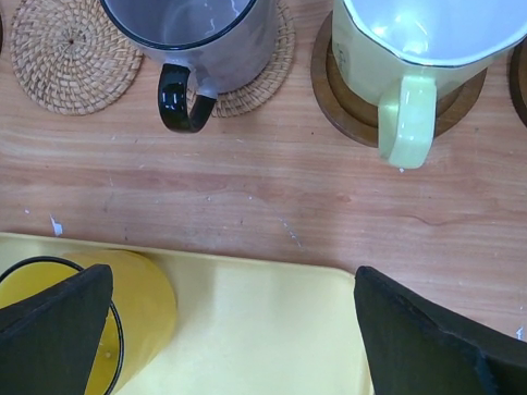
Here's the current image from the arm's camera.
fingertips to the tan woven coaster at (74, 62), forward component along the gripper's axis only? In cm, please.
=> ~20.8cm
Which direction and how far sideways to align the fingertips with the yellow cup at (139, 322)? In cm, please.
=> Left: 5.7cm
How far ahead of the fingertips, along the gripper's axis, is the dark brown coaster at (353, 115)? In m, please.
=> ~0.150m
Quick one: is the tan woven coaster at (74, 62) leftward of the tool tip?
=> Yes
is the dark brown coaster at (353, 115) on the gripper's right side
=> Yes
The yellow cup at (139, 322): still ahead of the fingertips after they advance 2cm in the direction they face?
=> Yes
